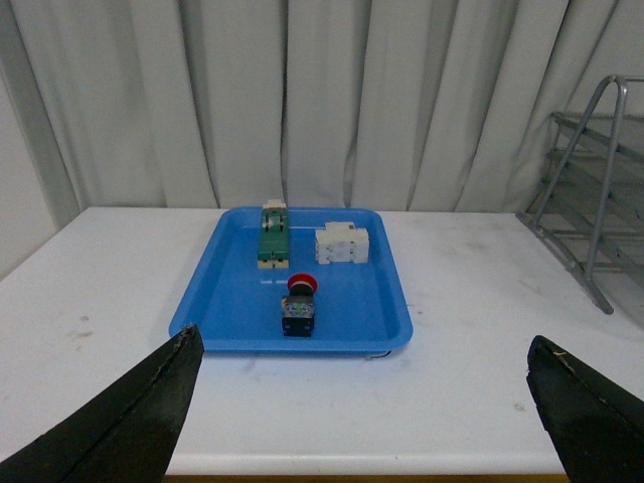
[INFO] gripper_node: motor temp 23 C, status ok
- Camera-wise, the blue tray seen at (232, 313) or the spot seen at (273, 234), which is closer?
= blue tray
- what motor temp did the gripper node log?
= It logged a motor temp of 23 C.
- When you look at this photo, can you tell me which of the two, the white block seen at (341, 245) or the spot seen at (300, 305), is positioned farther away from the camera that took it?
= white block
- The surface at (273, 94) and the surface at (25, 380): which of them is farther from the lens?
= surface at (273, 94)
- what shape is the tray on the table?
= rectangle with rounded corners
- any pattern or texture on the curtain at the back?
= It has vertical folds running down it.
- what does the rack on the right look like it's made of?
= It looks like grey metal.
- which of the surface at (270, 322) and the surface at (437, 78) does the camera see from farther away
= surface at (437, 78)
